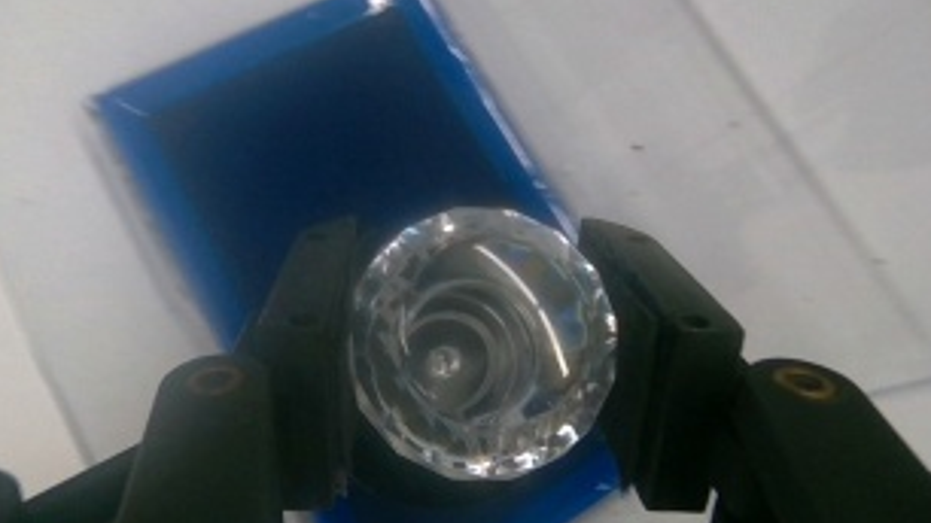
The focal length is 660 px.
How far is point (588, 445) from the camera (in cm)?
14.4
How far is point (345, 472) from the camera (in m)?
0.081
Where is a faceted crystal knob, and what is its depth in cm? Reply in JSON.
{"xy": [482, 323], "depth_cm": 8.7}
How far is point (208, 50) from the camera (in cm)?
15.6
